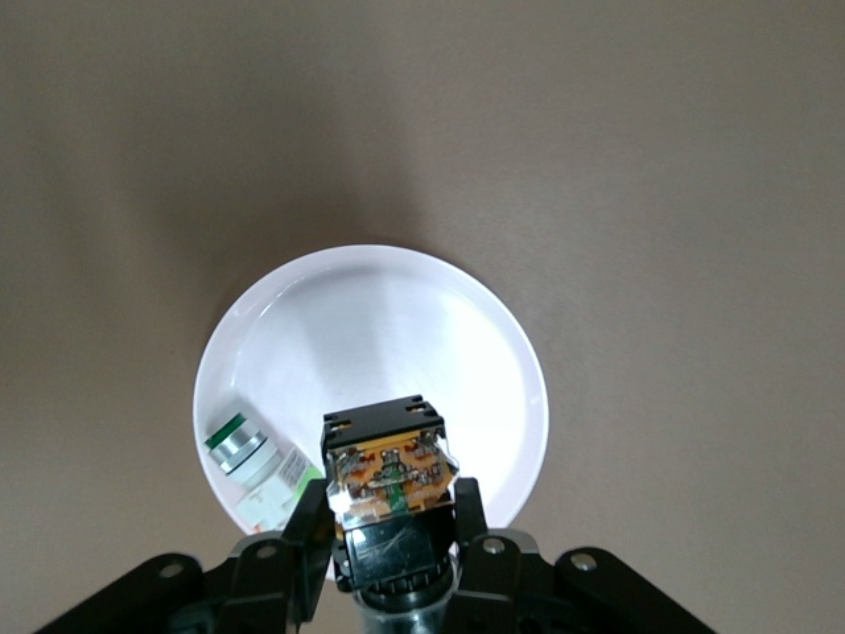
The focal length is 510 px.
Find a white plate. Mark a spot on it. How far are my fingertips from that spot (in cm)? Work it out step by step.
Where the fingertips would meet: pixel (391, 505), depth ~ 16.4 cm
White plate: pixel (350, 326), depth ~ 27.2 cm
Forward = object depth - fingertip depth = 27.2 - 16.4 = 10.8 cm
Right of the fingertips ~ -2.9 cm
Down from the fingertips ~ -5.6 cm
Straight-line distance = sqrt(forward**2 + right**2 + down**2) = sqrt(10.8**2 + (-2.9)**2 + (-5.6)**2) = 12.5 cm
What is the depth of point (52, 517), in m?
0.290
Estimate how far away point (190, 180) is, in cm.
26.1
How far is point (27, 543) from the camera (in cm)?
29.3
